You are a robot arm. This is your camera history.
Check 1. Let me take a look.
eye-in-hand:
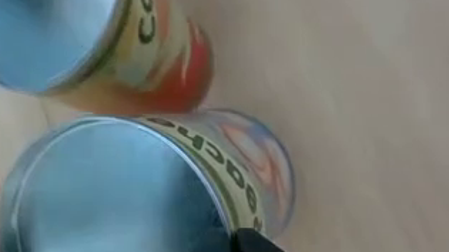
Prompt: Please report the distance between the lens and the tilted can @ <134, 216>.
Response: 114 millimetres

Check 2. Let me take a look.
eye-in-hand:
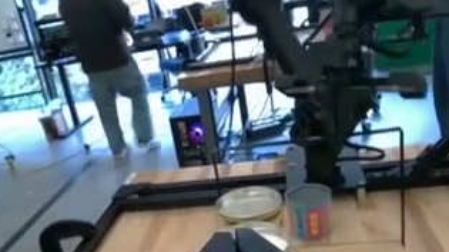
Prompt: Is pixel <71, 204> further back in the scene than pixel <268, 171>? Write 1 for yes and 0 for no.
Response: 1

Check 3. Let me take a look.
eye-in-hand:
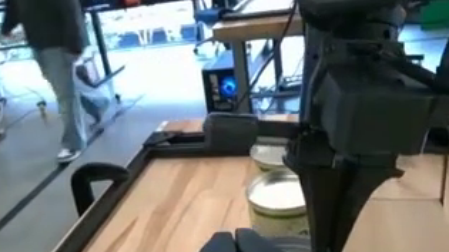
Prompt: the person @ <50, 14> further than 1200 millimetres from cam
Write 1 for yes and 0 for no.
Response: 1

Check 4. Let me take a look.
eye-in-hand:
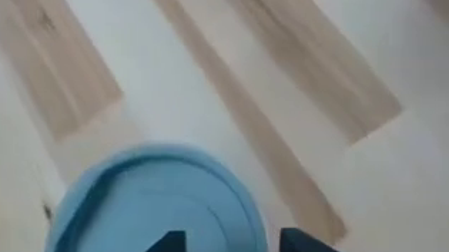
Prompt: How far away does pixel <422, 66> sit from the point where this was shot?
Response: 182 millimetres

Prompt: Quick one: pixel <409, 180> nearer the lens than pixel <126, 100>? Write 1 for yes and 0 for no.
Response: 1

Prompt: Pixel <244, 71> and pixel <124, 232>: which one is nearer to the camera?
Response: pixel <124, 232>

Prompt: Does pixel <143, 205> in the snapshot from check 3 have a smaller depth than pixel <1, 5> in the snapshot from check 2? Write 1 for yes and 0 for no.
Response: 1

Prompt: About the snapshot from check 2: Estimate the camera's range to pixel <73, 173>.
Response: 3366 millimetres

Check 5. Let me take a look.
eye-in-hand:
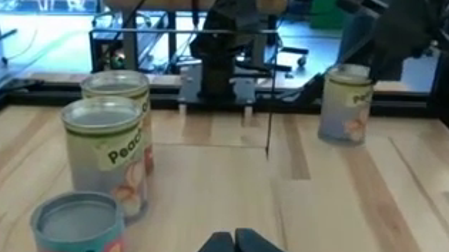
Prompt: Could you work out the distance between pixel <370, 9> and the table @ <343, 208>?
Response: 241 millimetres

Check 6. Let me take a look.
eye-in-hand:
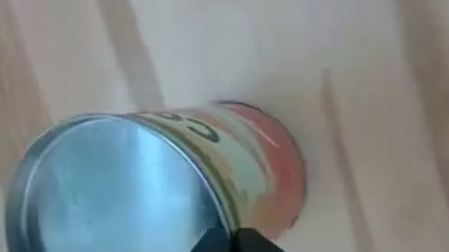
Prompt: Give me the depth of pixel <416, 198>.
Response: 198 millimetres

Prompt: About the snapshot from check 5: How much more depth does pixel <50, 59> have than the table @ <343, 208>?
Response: 3065 millimetres

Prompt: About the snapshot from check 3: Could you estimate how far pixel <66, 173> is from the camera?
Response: 2701 millimetres

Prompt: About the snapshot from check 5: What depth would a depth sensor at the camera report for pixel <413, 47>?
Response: 521 millimetres

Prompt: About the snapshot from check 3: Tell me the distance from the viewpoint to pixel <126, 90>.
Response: 4078 millimetres

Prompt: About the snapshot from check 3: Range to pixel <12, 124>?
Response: 3637 millimetres

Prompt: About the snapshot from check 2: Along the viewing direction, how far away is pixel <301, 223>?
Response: 638 millimetres

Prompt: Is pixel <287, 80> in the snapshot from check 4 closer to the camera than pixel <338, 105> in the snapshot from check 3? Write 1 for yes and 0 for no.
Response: 1

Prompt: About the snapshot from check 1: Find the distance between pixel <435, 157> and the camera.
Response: 206 millimetres

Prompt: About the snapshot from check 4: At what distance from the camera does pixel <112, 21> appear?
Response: 214 millimetres

